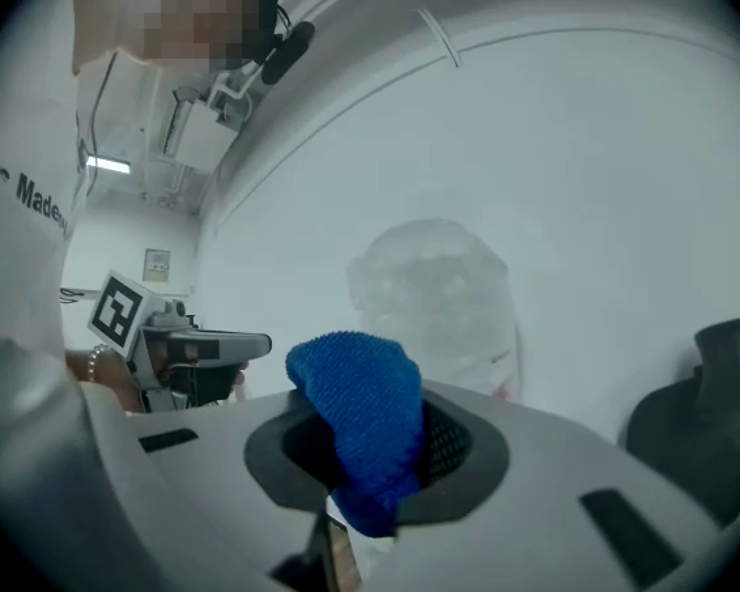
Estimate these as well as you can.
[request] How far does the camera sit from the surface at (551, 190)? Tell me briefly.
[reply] Looks like 0.304 m.
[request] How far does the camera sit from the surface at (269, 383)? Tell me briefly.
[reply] Looks like 1.052 m.
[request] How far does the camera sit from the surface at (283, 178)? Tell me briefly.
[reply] Looks like 0.968 m.
